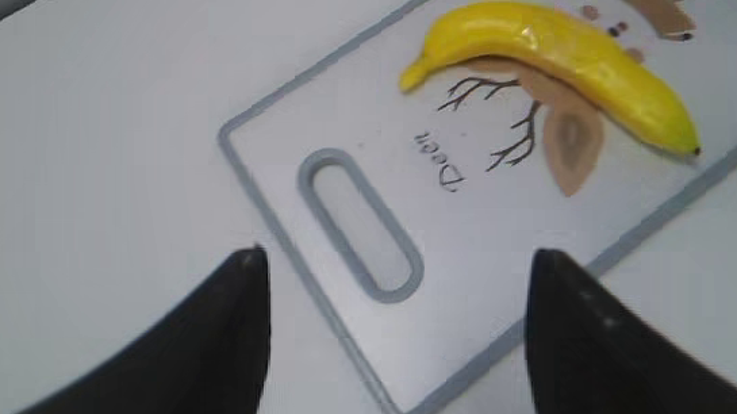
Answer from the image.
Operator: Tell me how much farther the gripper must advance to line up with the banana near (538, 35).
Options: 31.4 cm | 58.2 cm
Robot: 31.4 cm
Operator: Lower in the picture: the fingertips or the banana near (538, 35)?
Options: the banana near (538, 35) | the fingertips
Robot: the fingertips
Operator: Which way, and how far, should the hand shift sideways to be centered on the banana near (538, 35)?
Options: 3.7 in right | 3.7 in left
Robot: 3.7 in right
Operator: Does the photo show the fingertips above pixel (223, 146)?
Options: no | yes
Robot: no
